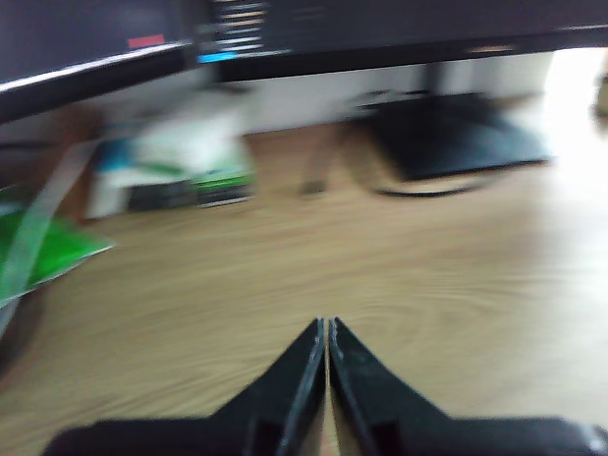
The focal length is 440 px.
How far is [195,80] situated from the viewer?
1.671 feet

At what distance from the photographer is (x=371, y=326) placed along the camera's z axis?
0.319 m

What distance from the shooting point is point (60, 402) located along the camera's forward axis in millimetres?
284

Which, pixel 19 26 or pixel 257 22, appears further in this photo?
pixel 257 22

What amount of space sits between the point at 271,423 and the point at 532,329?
0.978ft

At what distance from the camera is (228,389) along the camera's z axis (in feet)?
0.938

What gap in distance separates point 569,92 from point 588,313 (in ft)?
1.492

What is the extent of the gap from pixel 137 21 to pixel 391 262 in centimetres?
29.1

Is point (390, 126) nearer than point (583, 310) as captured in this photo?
No

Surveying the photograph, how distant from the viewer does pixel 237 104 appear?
50.7cm

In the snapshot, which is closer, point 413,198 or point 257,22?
point 257,22

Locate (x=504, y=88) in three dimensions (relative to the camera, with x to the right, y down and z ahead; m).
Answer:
(0.281, -0.195, 0.625)

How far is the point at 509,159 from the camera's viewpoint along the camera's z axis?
19.05 inches

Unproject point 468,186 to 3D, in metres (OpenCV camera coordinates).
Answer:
(0.170, -0.043, 0.460)

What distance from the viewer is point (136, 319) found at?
0.335 m

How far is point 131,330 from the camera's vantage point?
327 mm

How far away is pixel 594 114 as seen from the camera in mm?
585

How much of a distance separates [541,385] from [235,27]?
35.6 centimetres

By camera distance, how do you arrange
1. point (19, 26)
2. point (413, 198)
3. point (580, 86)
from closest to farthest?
point (19, 26) → point (413, 198) → point (580, 86)

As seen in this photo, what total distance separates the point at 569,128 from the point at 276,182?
14.99 inches

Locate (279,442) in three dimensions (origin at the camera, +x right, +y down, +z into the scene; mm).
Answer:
(-4, 34, 70)

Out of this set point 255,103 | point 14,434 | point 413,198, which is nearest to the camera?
point 14,434

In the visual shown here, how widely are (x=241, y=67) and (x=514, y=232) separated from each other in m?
0.286
